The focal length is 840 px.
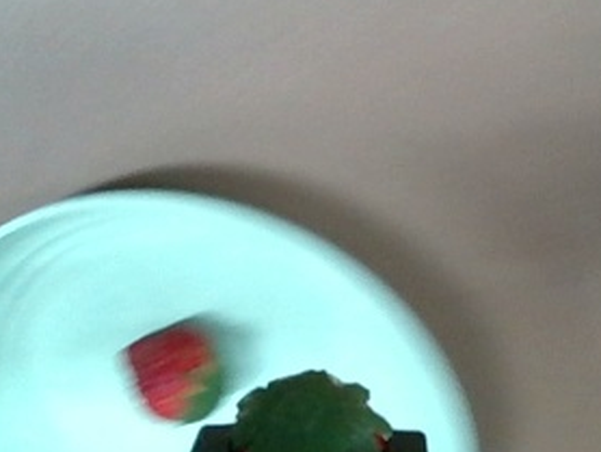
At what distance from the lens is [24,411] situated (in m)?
0.326

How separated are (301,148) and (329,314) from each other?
5.7 centimetres

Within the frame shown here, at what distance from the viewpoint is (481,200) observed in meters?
0.262

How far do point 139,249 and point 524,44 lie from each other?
142 mm

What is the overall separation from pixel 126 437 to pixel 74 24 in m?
0.154

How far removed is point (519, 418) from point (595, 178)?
92 millimetres

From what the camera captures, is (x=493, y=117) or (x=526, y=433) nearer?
(x=493, y=117)

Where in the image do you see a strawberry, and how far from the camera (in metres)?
(308, 433), 0.147 metres

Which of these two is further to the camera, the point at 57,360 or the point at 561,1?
the point at 57,360

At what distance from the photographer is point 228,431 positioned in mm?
161

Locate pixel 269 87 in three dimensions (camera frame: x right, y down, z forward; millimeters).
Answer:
(-9, -43, 261)

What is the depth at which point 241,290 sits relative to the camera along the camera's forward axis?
0.939 feet

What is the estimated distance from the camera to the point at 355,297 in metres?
0.272

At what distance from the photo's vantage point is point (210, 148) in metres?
0.273

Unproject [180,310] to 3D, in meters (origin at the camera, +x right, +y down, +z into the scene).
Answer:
(-0.041, 0.029, 0.295)

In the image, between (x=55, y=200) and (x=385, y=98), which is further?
(x=55, y=200)

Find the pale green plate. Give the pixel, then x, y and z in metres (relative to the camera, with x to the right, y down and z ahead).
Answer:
[22,386], at (-0.103, 0.059, 0.322)

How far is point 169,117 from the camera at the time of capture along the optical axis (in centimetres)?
27.2

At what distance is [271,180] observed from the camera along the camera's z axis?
273 mm
